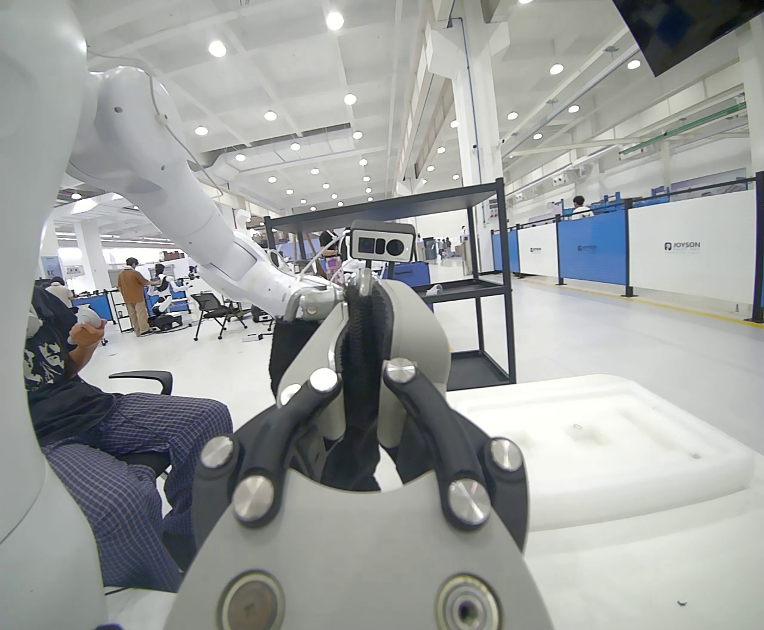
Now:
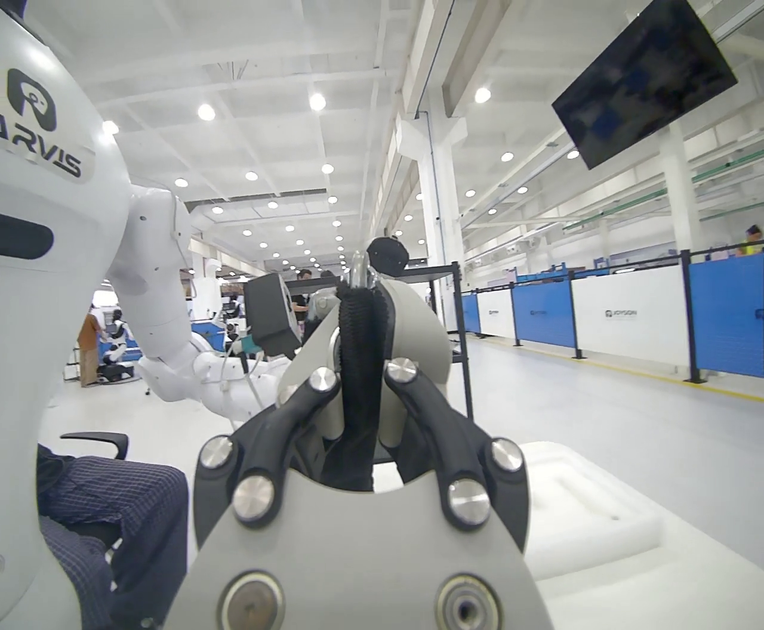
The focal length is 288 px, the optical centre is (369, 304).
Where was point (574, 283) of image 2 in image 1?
[631, 211]
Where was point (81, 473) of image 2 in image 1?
[129, 408]
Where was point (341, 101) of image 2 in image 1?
[361, 16]
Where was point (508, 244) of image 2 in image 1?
[554, 174]
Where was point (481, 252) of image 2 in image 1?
[524, 184]
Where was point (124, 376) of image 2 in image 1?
[174, 325]
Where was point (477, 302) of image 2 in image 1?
[518, 239]
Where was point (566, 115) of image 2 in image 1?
[628, 14]
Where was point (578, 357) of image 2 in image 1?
[628, 295]
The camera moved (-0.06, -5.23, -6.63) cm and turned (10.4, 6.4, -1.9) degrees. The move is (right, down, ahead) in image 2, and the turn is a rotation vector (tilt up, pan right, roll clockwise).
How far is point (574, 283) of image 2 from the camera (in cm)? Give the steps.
In image 1: (631, 211)
Lens distortion: too large to triangulate
Depth by eye: about 334.3 cm
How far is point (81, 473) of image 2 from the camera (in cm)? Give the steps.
In image 1: (129, 408)
Lens distortion: too large to triangulate
Depth by eye: about 70.3 cm
